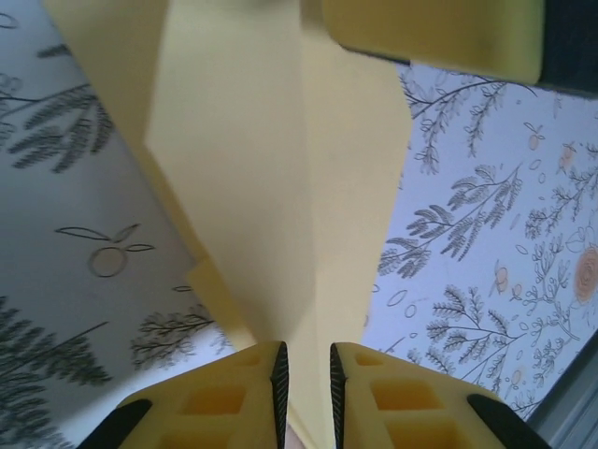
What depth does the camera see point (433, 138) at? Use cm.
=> I'd say 15.3 centimeters.
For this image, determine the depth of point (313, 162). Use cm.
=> Maybe 12.3 centimeters.
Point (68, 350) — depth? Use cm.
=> It's about 9.2 centimeters away.
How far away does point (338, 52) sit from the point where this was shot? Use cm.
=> 12.3 centimeters or so.
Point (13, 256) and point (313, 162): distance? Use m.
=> The distance is about 0.086 meters.
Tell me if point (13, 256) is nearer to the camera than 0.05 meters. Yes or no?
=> no
